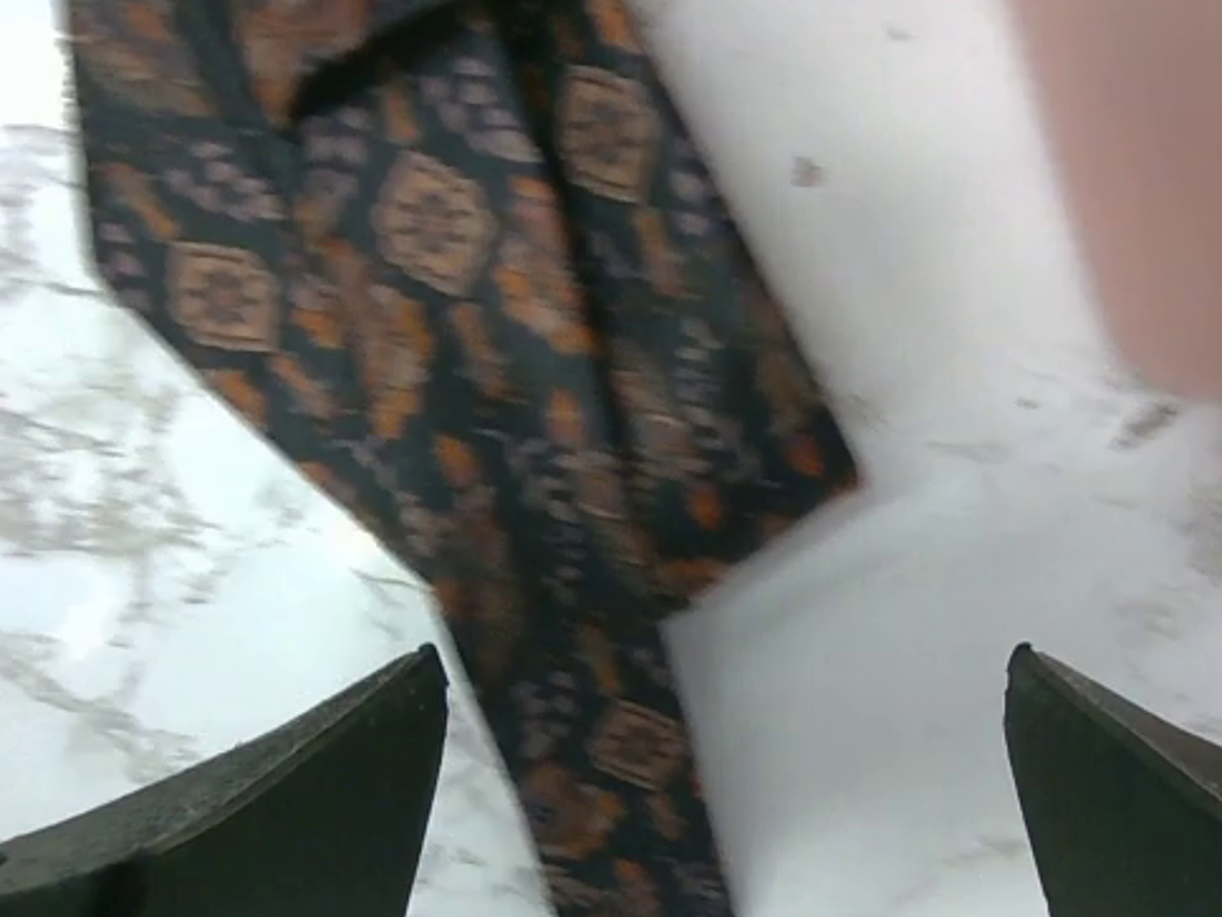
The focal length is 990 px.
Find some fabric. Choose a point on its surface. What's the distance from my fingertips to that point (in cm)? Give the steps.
Where the fingertips would meet: pixel (722, 691), depth ≈ 14.9 cm
Fabric: pixel (400, 185), depth ≈ 14.8 cm
Forward = object depth - fingertip depth = 14.8 - 14.9 = -0.1 cm
Right of the fingertips ≈ -4.9 cm
Down from the fingertips ≈ -7.6 cm
Straight-line distance = √(forward² + right² + down²) = √((-0.1)² + (-4.9)² + (-7.6)²) = 9.0 cm
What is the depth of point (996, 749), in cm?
20.2
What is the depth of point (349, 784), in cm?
11.4
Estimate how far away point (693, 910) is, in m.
0.19
